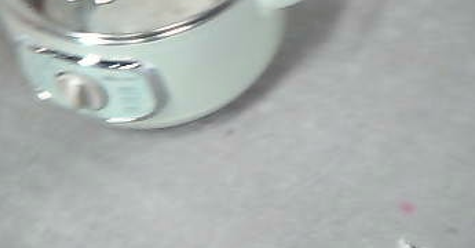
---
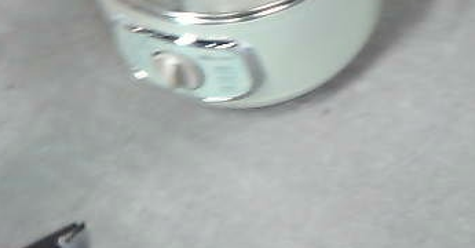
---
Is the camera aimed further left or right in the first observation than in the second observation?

Right

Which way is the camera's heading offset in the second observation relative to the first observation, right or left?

Left

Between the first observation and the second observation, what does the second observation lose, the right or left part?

Right

